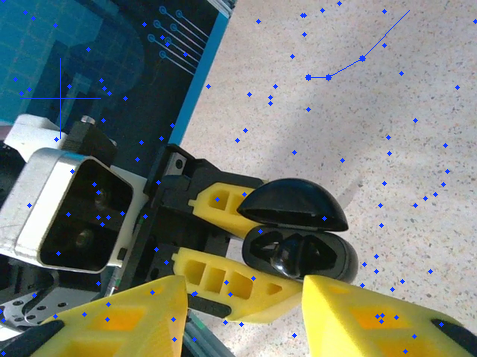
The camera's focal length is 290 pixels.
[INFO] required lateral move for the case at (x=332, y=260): right
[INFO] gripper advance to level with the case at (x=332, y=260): 0.9 inches
